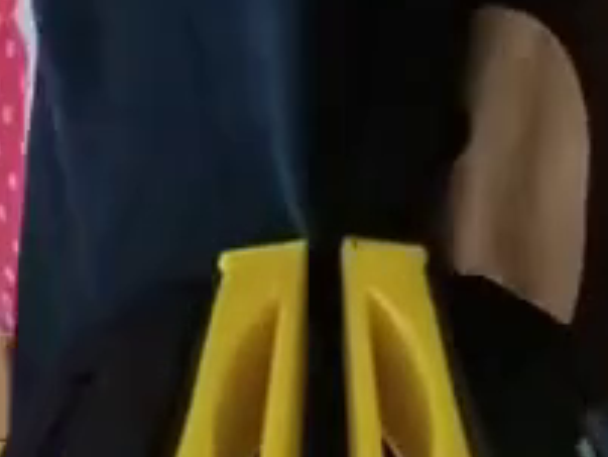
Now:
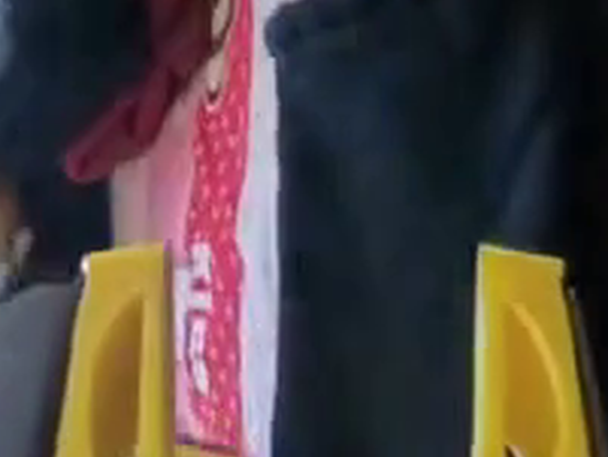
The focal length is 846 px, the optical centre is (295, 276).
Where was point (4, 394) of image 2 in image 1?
moved
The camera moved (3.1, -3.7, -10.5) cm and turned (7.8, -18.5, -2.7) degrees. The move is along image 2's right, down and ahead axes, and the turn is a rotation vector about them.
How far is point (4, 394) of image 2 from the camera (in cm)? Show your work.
In image 1: it moved, so can't triangulate
Depth ≈ 9.1 cm
